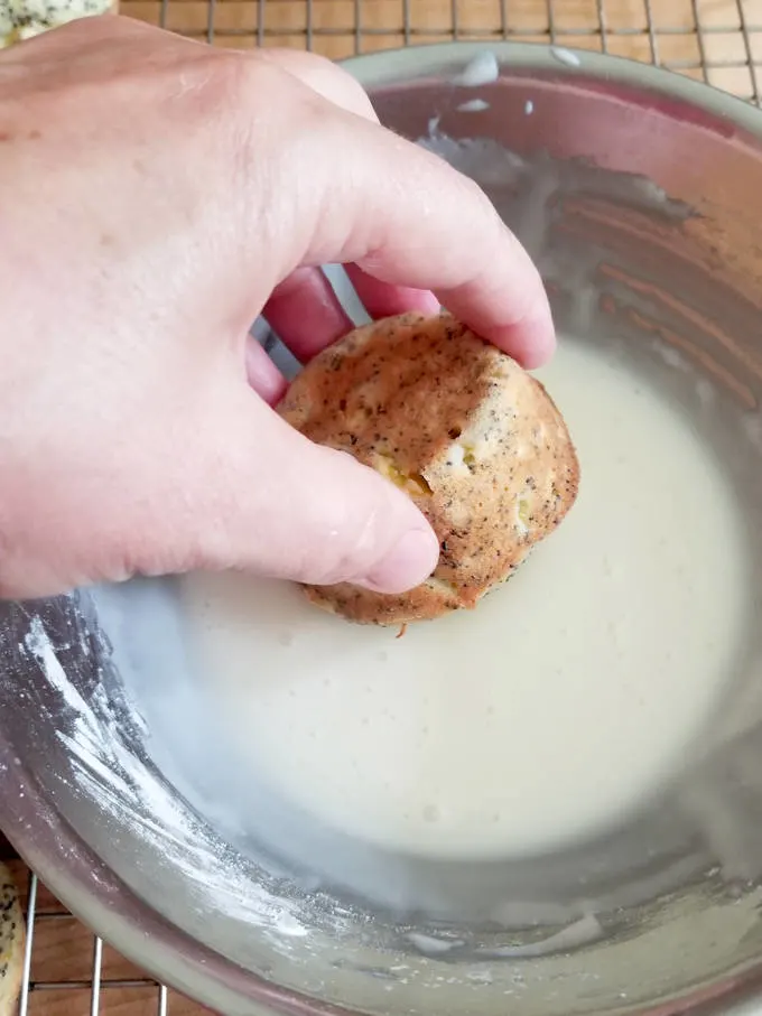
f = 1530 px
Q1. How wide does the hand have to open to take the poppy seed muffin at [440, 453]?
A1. around 6.6 cm

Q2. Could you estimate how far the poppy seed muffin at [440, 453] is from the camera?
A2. around 31.9 cm

